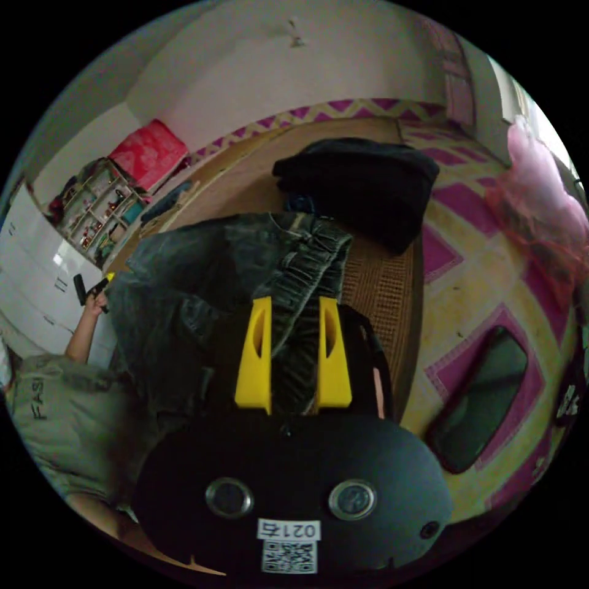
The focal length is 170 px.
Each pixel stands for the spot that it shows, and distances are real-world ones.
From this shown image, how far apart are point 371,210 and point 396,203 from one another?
0.047 m

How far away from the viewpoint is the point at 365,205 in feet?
0.867

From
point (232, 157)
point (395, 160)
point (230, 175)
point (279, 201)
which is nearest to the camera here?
point (395, 160)

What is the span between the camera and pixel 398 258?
25.8cm

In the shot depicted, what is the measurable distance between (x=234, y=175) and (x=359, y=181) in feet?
2.598

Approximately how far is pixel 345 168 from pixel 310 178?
0.267ft

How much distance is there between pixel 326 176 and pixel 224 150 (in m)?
2.353

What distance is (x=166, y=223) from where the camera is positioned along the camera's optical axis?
28.50 inches

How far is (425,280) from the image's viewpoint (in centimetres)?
22.6

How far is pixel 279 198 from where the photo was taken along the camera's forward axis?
452 mm

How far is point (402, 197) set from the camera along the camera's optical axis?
215 millimetres

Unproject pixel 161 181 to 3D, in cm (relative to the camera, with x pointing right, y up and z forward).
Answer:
(-216.1, 185.3, 187.3)

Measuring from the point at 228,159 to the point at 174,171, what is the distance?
1.984 meters

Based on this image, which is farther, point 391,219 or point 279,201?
point 279,201

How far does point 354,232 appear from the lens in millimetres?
308

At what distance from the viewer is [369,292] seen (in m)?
0.249

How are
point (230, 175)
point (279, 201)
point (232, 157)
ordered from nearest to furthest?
point (279, 201) < point (230, 175) < point (232, 157)

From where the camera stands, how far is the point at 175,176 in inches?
81.09

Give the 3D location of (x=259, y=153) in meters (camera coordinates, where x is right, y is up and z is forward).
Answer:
(-0.240, 0.929, 0.866)

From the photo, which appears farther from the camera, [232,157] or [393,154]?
[232,157]

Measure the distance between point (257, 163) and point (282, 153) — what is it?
0.469ft

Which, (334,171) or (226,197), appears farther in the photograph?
(226,197)

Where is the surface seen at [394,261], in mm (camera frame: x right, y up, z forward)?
(162, 61, 259)
